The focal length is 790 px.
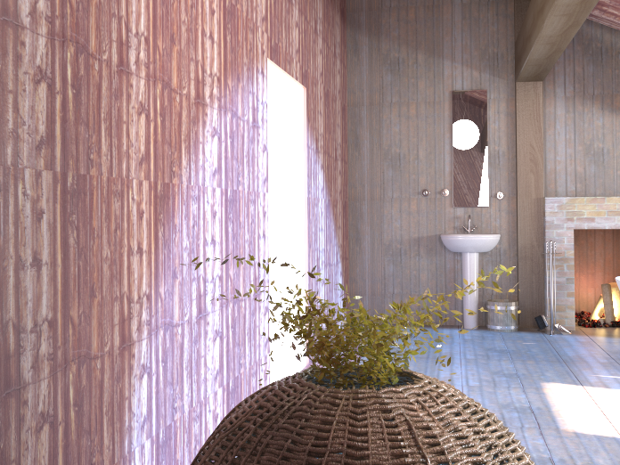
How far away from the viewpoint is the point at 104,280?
2.68 metres

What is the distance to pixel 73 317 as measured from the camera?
246cm

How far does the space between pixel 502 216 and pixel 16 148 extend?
6568mm

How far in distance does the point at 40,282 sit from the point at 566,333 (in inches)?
246

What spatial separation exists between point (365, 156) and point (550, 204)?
192cm

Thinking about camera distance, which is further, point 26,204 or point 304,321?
point 26,204

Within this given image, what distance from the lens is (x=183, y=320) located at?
3439 millimetres

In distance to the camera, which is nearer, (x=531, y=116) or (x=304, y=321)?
(x=304, y=321)

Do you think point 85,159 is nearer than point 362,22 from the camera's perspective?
Yes

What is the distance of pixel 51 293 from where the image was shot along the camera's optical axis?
232cm

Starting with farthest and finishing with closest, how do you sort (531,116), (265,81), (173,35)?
(531,116)
(265,81)
(173,35)

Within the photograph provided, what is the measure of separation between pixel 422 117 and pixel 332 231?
1745 mm

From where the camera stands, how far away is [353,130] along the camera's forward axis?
8.34m

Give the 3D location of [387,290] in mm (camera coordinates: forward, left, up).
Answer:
(8313, -813, -608)

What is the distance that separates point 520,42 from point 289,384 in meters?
6.18

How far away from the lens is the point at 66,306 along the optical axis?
242 centimetres

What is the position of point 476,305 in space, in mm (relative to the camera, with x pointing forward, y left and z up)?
(7923, -1646, -727)

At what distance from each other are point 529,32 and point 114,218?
4769 millimetres

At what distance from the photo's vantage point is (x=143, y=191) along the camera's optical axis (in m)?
3.01

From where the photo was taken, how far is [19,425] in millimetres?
2157

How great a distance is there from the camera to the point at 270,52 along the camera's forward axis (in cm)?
501

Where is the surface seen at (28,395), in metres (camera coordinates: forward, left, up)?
(2.20, 0.79, -0.46)

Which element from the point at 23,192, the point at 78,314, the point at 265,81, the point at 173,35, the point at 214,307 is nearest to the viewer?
the point at 23,192
